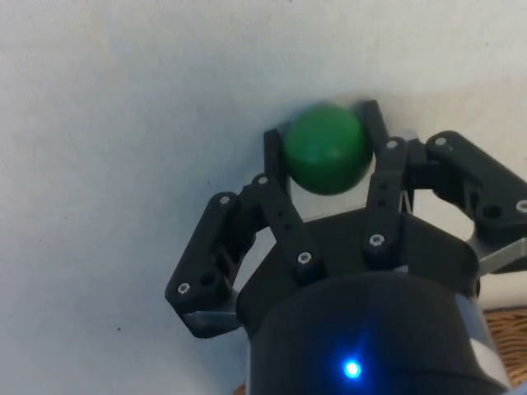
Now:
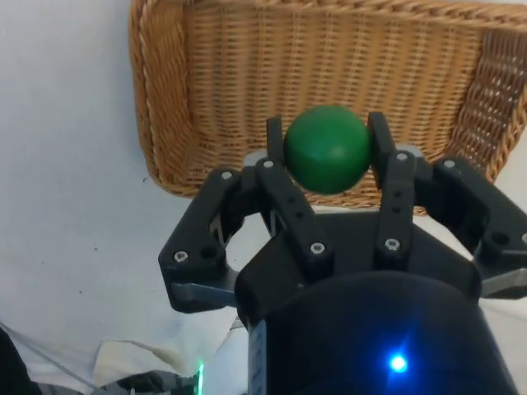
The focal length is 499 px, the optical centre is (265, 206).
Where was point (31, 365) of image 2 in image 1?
out of view
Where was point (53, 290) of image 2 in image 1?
out of view
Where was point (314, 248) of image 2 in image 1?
moved
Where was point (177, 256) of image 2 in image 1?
moved
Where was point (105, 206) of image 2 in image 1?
out of view
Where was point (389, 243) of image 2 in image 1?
moved
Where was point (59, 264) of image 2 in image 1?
out of view
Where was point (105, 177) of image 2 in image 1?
out of view
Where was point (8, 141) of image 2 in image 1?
out of view
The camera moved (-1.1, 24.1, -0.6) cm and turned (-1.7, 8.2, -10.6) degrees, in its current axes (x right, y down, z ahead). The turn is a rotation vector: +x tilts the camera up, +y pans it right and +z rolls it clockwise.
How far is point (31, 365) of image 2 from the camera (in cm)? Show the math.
Same point in image 1: out of view, so can't triangulate
Estimated depth ≈ 74.1 cm
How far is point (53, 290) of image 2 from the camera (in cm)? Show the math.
Same point in image 1: out of view, so can't triangulate
Estimated depth ≈ 62.5 cm
